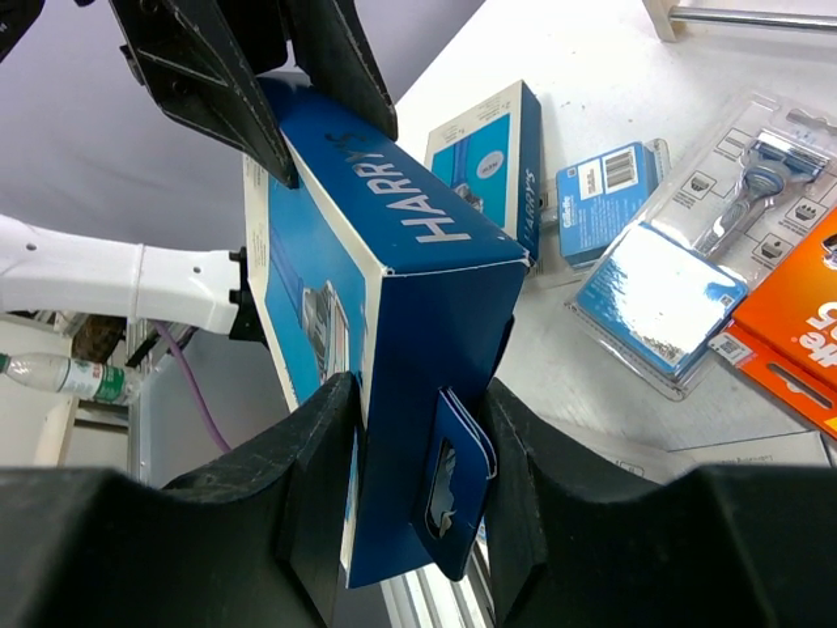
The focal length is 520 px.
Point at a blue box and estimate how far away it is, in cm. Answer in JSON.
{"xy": [603, 190], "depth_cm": 39.4}
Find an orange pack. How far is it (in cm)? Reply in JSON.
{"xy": [780, 339], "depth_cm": 28.4}
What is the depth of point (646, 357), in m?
0.329
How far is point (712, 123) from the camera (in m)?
0.373
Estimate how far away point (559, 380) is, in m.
0.393
